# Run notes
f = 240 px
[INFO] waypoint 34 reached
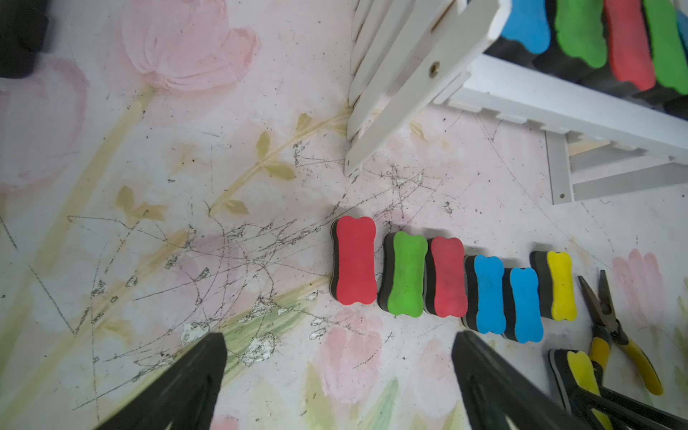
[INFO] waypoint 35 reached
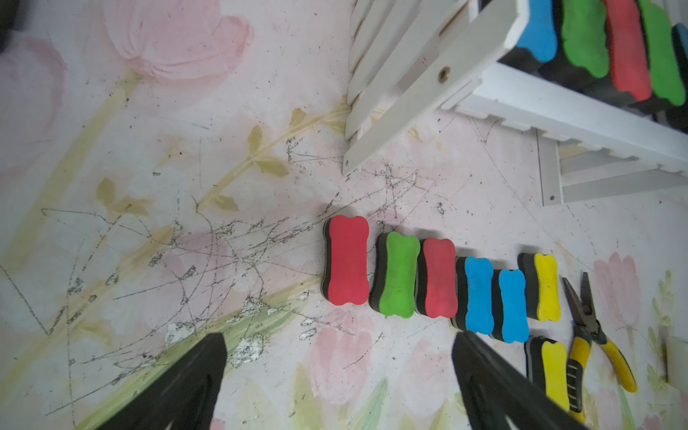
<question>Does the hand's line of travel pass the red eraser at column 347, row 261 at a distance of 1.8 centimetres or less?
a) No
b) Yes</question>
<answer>a) No</answer>
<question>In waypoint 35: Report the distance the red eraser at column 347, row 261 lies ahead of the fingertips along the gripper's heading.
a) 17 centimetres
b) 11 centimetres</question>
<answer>b) 11 centimetres</answer>
